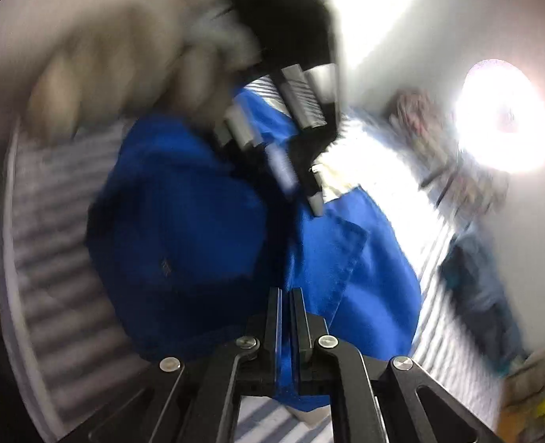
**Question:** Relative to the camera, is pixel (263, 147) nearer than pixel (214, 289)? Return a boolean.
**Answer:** false

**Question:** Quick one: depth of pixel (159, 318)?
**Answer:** 0.134 m

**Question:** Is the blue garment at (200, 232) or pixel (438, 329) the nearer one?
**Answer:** the blue garment at (200, 232)

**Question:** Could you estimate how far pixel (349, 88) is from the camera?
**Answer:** 0.795 m

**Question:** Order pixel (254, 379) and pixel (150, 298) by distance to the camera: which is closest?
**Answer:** pixel (254, 379)

